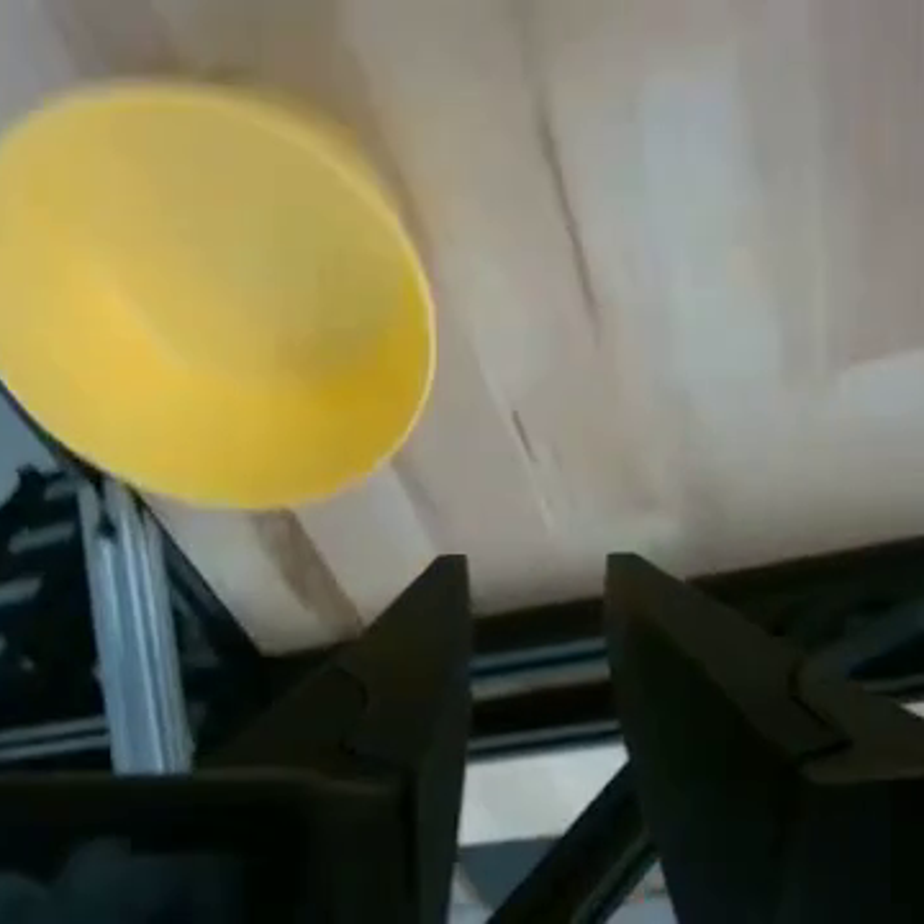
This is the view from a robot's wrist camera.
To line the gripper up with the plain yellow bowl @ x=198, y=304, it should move 9.3 centimeters to the left and 1.2 centimeters up.
